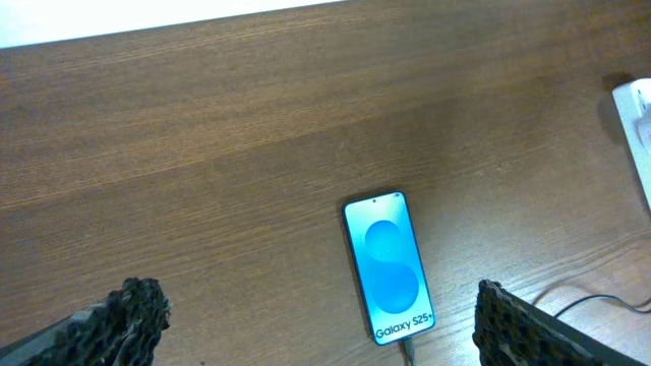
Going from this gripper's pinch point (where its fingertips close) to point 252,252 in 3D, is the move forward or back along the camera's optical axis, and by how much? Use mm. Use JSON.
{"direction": "forward", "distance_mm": 245}

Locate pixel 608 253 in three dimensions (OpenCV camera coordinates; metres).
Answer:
(0.390, 0.097, 0.451)

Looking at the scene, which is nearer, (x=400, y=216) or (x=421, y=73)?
(x=400, y=216)

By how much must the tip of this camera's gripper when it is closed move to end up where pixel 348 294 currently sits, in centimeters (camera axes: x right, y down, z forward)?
(2.5, 8.6, 26.3)

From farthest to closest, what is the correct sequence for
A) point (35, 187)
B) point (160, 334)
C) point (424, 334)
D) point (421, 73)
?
1. point (421, 73)
2. point (424, 334)
3. point (35, 187)
4. point (160, 334)

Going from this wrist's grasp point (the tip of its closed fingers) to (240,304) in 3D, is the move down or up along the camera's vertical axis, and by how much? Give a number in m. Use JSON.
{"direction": "down", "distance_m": 0.088}

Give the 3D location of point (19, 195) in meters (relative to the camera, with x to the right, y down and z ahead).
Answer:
(-0.279, 0.011, 0.298)

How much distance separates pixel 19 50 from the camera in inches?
12.27

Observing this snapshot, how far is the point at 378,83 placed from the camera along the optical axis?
1.306ft

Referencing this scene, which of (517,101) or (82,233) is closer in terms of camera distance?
(82,233)

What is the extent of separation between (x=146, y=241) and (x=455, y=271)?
0.34m

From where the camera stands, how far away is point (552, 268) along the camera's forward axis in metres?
0.43

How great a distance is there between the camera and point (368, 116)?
0.39m

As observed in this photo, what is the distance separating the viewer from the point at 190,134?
1.115 ft

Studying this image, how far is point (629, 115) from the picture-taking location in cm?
47.5

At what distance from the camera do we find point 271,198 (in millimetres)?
352

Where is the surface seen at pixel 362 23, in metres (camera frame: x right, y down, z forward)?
(0.044, -0.196, 0.403)

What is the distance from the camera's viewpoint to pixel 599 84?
19.10 inches

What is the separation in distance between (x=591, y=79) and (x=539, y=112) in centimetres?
11.6

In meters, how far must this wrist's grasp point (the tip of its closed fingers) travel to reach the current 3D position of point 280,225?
0.26

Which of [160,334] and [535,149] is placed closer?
[160,334]

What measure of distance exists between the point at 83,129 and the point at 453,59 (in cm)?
43.0

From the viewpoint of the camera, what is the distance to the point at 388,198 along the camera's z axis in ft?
1.23

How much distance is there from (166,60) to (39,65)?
113mm

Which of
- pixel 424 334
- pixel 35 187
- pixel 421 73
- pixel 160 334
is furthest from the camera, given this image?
pixel 421 73

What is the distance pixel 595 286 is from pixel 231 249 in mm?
476

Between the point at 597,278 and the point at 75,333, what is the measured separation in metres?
0.57
